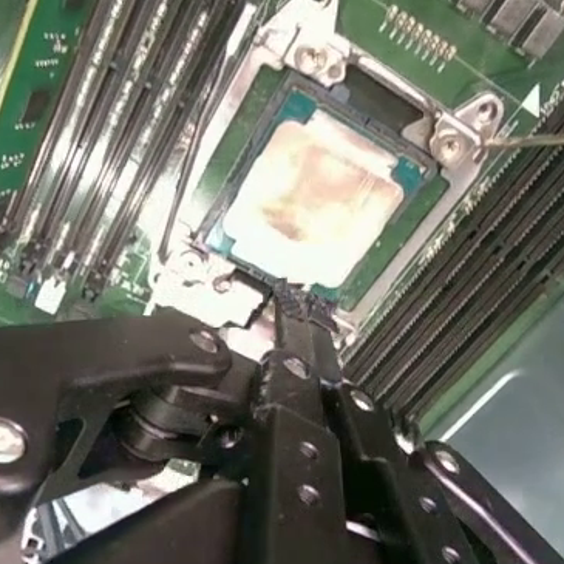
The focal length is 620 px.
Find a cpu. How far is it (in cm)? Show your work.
Position in the image: (315, 204)
Opposite edges: (269, 271), (358, 133)
Apparent span = sqrt((358 - 269)^2 + (271 - 133)^2) = 164 px
Physical span: about 4.8 cm
Distance from the camera = focal length * physical span / apparent span = 620 * 4.8 / 164 = 18.1 cm
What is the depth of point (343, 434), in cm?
11.5
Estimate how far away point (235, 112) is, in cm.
17.1
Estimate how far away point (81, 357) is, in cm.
9.2
